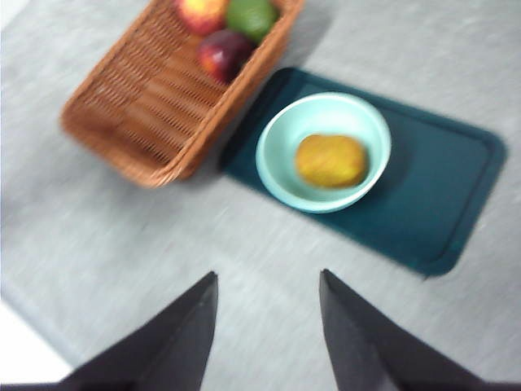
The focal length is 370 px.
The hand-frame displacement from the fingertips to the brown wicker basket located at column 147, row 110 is 154mm to the left, 2mm up and 379mm forward.
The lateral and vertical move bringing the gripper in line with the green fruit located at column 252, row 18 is 16mm to the left and 107mm up.
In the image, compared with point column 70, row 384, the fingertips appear higher.
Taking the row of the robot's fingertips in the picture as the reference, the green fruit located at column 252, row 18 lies above it.
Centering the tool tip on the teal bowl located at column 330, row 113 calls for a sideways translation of 64mm to the right.
